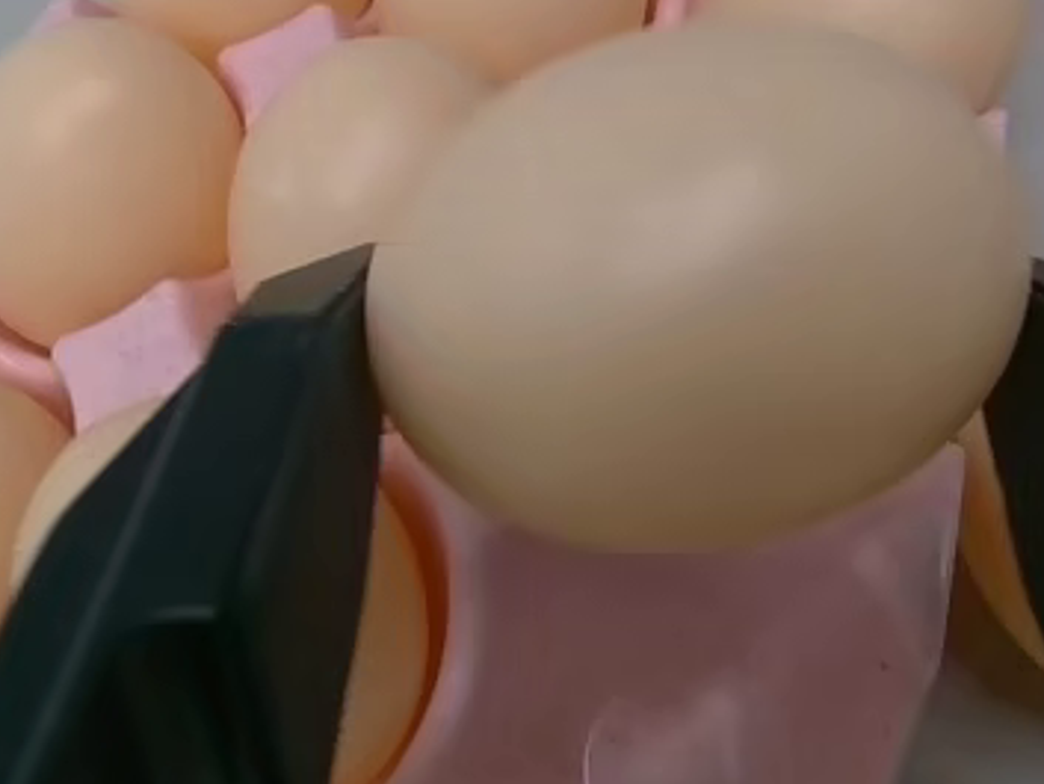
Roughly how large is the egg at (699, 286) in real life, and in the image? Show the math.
Real span ≈ 4.8 cm
Edge pixels: (374, 352), (1024, 222)
Span in the image = √((1024 − 374)² + (352 − 222)²) = 663 px
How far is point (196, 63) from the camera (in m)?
0.150
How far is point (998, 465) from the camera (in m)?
0.099
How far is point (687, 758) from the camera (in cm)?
12.3
